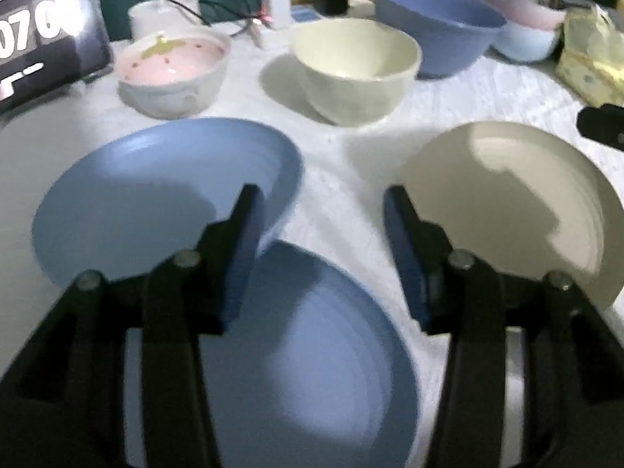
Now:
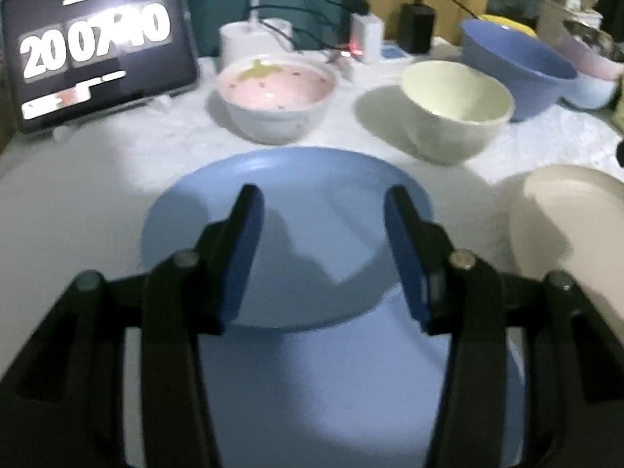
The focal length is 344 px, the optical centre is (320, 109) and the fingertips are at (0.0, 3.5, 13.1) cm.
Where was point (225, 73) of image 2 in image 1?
[126, 53]
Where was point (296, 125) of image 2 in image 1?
[186, 96]
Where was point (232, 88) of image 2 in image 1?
[135, 67]
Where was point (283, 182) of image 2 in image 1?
[170, 156]
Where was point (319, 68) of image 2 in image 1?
[218, 38]
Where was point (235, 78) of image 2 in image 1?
[138, 57]
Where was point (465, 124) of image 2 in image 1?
[364, 82]
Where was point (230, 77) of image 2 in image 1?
[132, 56]
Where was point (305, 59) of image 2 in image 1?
[209, 31]
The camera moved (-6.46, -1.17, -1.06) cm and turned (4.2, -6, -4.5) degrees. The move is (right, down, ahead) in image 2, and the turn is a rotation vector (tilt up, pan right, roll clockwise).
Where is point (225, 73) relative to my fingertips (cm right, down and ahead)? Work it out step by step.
In image 1: (126, 53)
Lens distortion: too large to triangulate
Estimated depth ≈ 34.2 cm
Right of the camera ≈ -9.8 cm
Down from the camera ≈ -3.7 cm
From the fingertips = (right, down, depth) − fingertips = (-9.8, -3.7, 34.2) − (0.0, 3.5, 13.1) = (-9.8, -7.2, 21.1) cm
Would the fingertips close on that exact spot? no
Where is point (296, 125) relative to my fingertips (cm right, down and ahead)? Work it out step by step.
In image 1: (186, 96)
Lens distortion: too large to triangulate
Estimated depth ≈ 31.0 cm
Right of the camera = (x − centre x) × depth ÷ focal length = (296 − 320) × 31.0 ÷ 344 = -2.2 cm
Down from the camera = (y − centre y) × depth ÷ focal length = (125 − 109) × 31.0 ÷ 344 = 1.4 cm
From the fingertips = (right, down, depth) − fingertips = (-2.2, 1.4, 31.0) − (0.0, 3.5, 13.1) = (-2.2, -2.1, 17.9) cm
Would the fingertips close on that exact spot? no
